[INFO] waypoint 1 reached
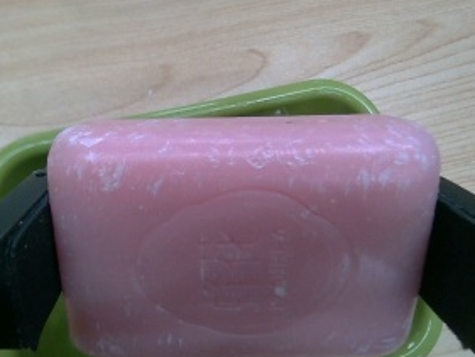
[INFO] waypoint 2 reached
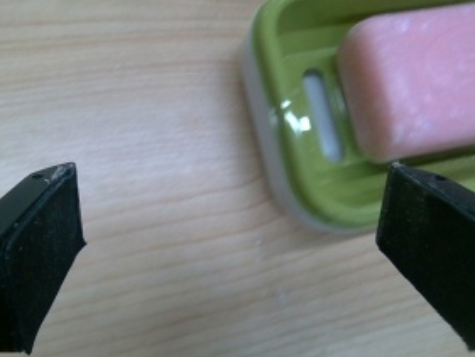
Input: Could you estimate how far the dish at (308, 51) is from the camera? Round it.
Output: about 16 centimeters
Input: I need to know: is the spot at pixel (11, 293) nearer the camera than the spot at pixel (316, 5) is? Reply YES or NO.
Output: YES
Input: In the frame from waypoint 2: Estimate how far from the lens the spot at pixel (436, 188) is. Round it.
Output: about 8 centimeters
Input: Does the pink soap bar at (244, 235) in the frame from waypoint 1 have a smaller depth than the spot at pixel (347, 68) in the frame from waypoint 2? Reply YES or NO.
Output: YES
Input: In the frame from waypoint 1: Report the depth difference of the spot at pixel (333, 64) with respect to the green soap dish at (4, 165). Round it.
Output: about 8 centimeters
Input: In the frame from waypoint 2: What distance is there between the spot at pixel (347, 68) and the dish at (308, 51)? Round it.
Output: about 2 centimeters
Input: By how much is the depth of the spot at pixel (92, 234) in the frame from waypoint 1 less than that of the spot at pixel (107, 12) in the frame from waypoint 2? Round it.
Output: 9 centimeters
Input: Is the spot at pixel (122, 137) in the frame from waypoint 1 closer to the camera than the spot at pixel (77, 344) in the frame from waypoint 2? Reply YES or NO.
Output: YES
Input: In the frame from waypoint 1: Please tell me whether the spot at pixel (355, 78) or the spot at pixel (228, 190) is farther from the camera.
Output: the spot at pixel (355, 78)
